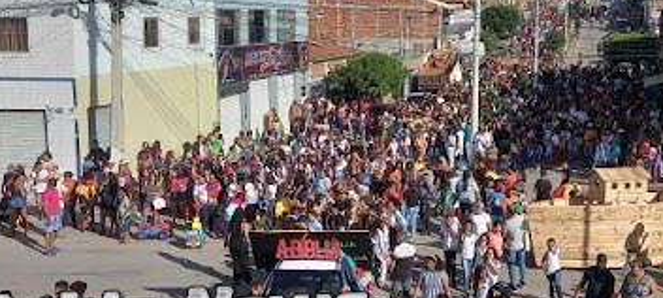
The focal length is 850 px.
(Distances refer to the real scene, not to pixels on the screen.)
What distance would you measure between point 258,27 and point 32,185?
13.2 meters

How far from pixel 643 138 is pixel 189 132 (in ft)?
43.2

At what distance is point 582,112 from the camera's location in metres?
29.4

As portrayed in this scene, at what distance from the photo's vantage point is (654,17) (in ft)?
215

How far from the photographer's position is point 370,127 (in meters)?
29.1

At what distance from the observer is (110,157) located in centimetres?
2006

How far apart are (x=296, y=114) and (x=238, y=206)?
56.9 feet

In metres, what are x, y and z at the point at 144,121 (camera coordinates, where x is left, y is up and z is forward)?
(5.00, 0.74, 23.40)

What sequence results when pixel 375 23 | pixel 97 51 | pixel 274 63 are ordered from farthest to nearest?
pixel 375 23
pixel 274 63
pixel 97 51

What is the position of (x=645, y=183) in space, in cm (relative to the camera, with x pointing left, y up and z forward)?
(-563, -63, 1492)

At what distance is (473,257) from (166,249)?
633 cm

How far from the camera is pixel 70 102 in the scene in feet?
66.1

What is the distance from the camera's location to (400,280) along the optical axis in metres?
12.1

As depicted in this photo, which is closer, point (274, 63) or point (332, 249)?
point (332, 249)

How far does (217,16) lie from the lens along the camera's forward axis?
27.3m

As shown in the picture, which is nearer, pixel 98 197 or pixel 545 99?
pixel 98 197

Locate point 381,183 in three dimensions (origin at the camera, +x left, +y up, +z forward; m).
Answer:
(-1.05, -0.73, 17.87)

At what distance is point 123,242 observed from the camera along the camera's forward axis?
17.1 metres

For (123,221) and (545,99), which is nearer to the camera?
(123,221)

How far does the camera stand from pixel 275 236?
12.6 meters

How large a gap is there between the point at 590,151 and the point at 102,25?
13766 millimetres

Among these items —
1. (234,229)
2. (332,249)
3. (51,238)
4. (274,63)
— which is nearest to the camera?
(332,249)

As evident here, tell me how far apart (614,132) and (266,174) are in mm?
11430
